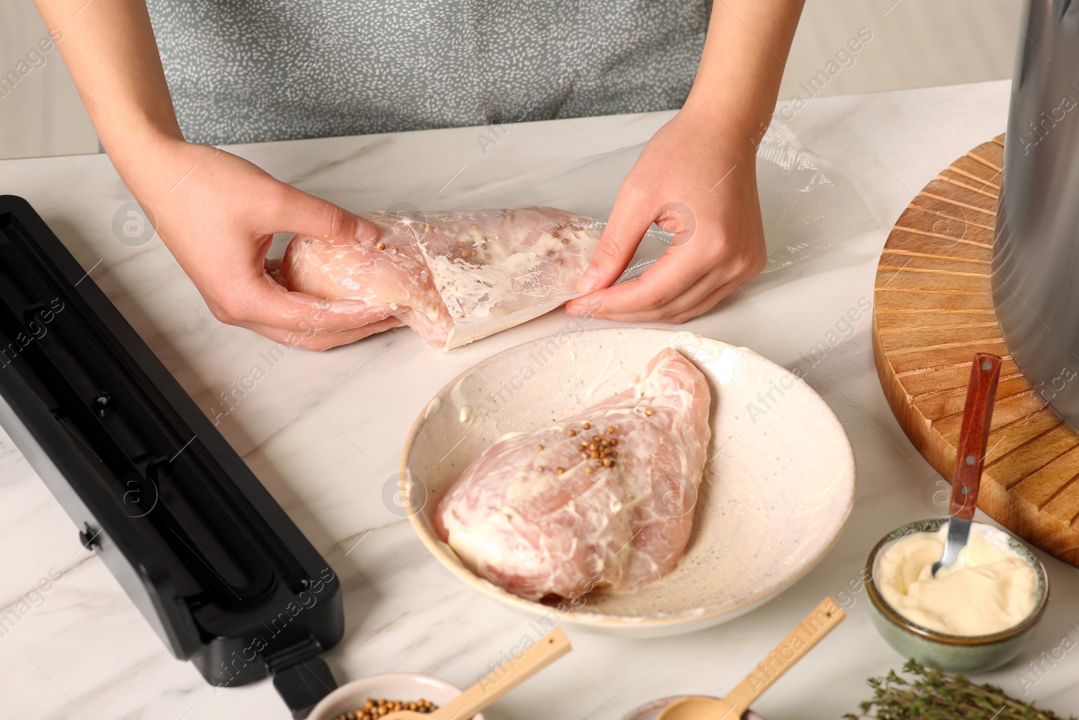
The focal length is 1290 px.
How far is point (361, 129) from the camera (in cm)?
96.0
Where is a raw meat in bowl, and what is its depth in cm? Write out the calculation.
Pixel: (587, 491)
Edge pixels: (467, 565), (708, 416)
Size in the image = sqrt((708 - 467)^2 + (565 - 416)^2) = 283 px
Physical size: about 13.9 cm
Distance = focal length * physical size / size in the image = 1290 * 13.9 / 283 = 63.4 cm
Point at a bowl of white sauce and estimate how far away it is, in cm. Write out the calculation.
Pixel: (956, 596)
Edge pixels: (868, 581), (1044, 609)
Size in the image = sqrt((1044 - 868)^2 + (609 - 581)^2) = 178 px
Physical size: about 8.1 cm
Distance = focal length * physical size / size in the image = 1290 * 8.1 / 178 = 58.7 cm
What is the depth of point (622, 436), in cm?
65.6
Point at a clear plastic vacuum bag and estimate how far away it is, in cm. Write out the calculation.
Pixel: (546, 242)
Edge pixels: (287, 285), (852, 185)
Size in the image = sqrt((852 - 287)^2 + (285 - 185)^2) = 574 px
Physical size: about 35.5 cm
Distance = focal length * physical size / size in the image = 1290 * 35.5 / 574 = 79.8 cm
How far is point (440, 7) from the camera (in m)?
0.882
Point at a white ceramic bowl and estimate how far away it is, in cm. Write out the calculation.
Pixel: (738, 493)
Edge pixels: (418, 419), (848, 513)
Size in the image = sqrt((848 - 418)^2 + (513 - 419)^2) = 440 px
Physical size: about 22.8 cm
Distance = focal length * physical size / size in the image = 1290 * 22.8 / 440 = 66.8 cm
